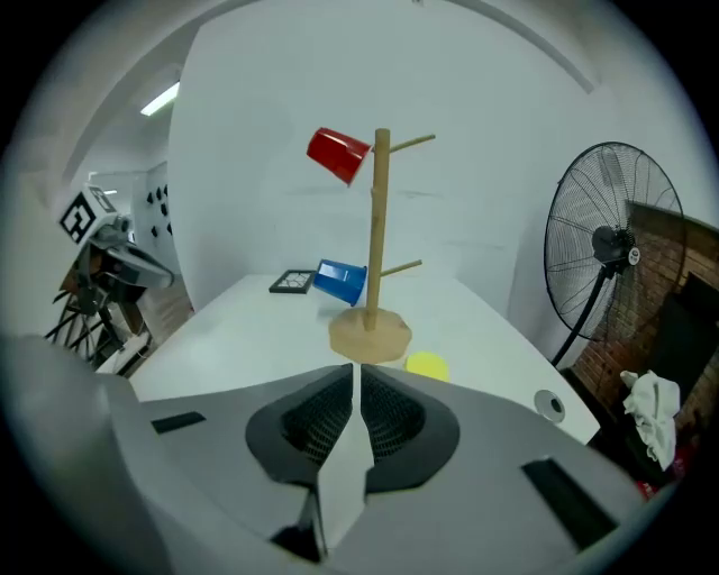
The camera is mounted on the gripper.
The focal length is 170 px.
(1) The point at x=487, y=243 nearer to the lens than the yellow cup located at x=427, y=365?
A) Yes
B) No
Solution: B
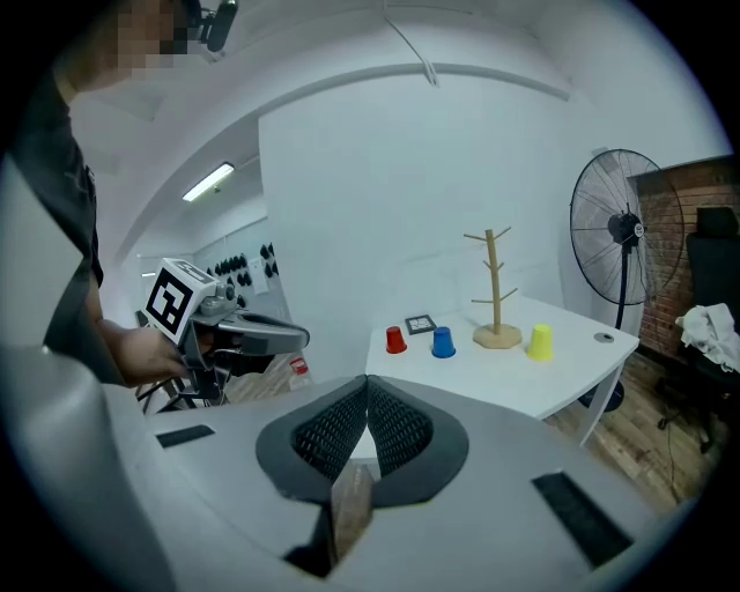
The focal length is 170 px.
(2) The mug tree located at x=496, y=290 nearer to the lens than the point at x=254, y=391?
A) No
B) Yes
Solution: B
